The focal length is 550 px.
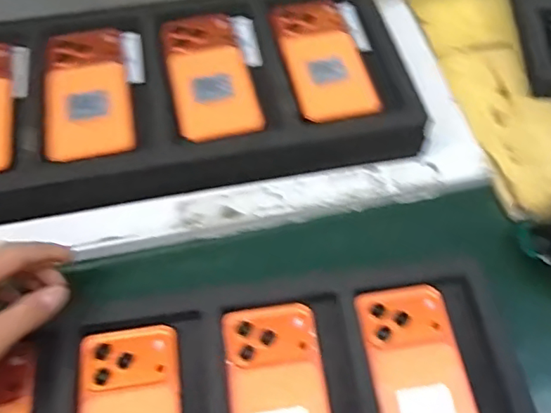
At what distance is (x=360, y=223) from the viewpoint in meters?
0.526

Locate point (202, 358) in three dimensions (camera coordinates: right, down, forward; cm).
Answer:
(-5.9, 12.4, 45.5)

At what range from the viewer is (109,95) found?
1.774 ft

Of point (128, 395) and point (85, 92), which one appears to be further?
point (85, 92)

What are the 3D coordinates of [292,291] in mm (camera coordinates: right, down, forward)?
(15, 74, 484)

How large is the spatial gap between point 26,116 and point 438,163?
1.309ft

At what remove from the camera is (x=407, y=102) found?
527mm

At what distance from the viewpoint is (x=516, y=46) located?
64.9 centimetres

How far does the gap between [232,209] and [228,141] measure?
0.065 m

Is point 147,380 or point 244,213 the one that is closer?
point 147,380

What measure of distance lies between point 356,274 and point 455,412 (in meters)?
0.137

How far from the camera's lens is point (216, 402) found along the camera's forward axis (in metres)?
0.439

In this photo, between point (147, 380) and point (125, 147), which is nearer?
point (147, 380)

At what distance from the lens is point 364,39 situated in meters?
0.586

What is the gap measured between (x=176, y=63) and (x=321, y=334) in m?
0.302

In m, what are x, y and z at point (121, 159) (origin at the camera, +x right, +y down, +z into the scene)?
(-0.136, -0.042, 0.494)

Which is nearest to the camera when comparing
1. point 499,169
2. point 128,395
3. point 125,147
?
point 128,395

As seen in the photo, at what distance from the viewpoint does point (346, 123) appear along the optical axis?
51.2 cm

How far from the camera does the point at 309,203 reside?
0.528 meters

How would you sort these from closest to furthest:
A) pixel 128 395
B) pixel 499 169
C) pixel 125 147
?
pixel 128 395 → pixel 125 147 → pixel 499 169

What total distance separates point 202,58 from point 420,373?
1.189ft

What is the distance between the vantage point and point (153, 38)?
1.894ft

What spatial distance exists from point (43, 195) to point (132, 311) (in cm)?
13.1
